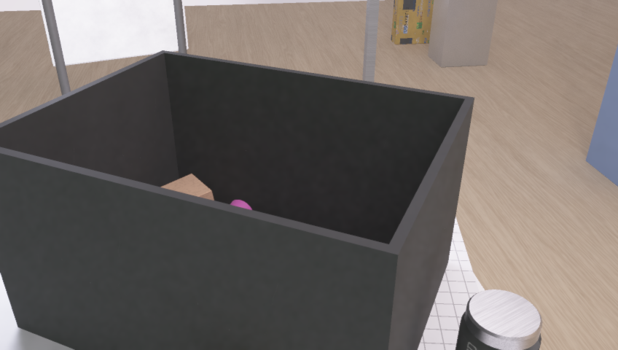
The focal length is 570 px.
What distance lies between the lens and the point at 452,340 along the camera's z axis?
1.965 feet

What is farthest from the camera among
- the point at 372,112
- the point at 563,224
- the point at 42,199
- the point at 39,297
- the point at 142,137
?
the point at 563,224

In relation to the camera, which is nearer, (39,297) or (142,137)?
(39,297)

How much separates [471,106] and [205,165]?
0.375 meters

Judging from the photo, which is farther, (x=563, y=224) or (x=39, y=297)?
(x=563, y=224)

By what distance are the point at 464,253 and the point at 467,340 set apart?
25.8 cm

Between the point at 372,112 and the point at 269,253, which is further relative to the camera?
the point at 372,112

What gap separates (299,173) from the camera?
2.409 ft

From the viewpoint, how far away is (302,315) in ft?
1.400

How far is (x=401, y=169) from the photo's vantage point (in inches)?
26.45

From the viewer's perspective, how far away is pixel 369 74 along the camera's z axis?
6.592 ft

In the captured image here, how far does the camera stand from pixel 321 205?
744mm

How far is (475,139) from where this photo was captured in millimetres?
2601

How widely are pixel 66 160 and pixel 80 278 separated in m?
0.154

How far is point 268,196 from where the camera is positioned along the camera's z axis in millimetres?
773

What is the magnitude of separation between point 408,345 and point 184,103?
17.07 inches

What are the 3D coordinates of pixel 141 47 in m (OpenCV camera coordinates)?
(-0.538, -0.410, 1.828)

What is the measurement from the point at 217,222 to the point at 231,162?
35.9 cm

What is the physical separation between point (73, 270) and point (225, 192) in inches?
11.95

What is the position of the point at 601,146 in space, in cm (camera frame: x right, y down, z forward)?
(118.6, -11.4, 231.3)

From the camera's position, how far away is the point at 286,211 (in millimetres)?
772

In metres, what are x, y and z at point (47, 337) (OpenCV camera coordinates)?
(-0.274, 0.170, 0.596)

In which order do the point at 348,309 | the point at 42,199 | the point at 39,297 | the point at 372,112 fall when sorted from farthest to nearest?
the point at 372,112 > the point at 39,297 > the point at 42,199 > the point at 348,309
